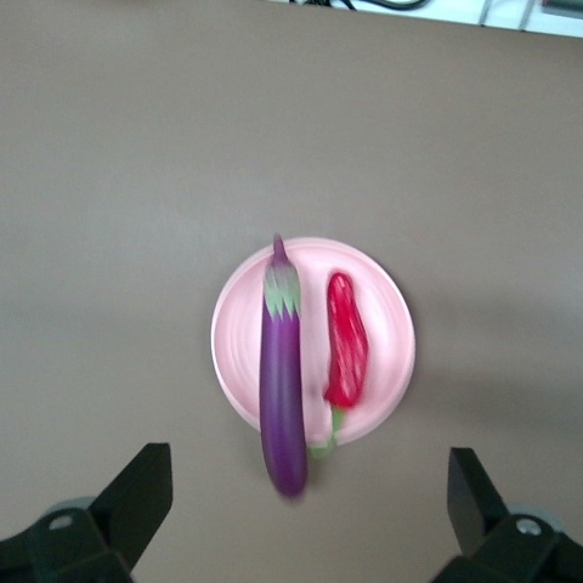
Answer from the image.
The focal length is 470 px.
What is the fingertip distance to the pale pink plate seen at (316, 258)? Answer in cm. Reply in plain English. 32.1 centimeters away.
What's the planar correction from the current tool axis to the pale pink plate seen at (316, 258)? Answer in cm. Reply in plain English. It's 1.4 centimeters to the left and 7.4 centimeters up in the gripper's frame.
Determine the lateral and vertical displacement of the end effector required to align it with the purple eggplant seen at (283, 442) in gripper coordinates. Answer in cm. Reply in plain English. Aligning the claw with the purple eggplant seen at (283, 442) in the gripper's own frame takes 4.2 centimeters to the left and 9.5 centimeters down.
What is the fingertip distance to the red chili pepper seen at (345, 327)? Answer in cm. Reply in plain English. 28.7 centimeters away.
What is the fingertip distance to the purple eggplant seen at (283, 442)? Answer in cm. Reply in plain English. 27.9 centimeters away.
